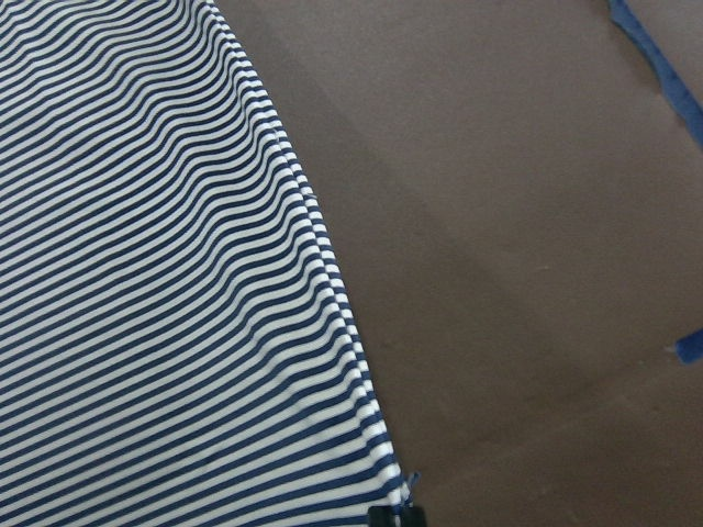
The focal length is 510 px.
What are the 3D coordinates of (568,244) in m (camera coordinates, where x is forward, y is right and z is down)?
(0.221, 0.094, -0.008)

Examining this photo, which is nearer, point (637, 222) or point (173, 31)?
point (637, 222)

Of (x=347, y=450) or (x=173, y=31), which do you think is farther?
(x=173, y=31)

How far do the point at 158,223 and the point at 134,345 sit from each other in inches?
2.20

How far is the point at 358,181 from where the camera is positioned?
240mm

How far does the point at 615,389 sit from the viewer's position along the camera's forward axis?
20.9 centimetres

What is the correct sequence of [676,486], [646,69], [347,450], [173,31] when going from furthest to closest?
[173,31] → [646,69] → [676,486] → [347,450]

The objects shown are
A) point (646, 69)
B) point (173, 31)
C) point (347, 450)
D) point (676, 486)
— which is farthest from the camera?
point (173, 31)

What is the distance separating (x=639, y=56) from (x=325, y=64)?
0.479 ft

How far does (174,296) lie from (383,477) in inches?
4.79

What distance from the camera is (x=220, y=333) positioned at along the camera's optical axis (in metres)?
0.211

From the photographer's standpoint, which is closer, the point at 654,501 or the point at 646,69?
the point at 654,501

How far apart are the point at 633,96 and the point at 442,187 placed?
0.094 metres

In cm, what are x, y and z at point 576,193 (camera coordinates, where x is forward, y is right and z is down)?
(22.4, 9.9, -3.0)

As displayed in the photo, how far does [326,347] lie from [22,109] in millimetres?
212

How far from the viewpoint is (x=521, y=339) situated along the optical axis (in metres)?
0.218

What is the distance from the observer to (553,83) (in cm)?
23.4

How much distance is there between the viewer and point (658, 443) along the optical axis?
20.4cm

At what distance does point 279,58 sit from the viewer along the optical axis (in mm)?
257

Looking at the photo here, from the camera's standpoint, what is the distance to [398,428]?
219 mm

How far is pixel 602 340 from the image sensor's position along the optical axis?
8.38 inches

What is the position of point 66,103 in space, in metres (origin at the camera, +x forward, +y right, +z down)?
(0.259, -0.146, -0.081)
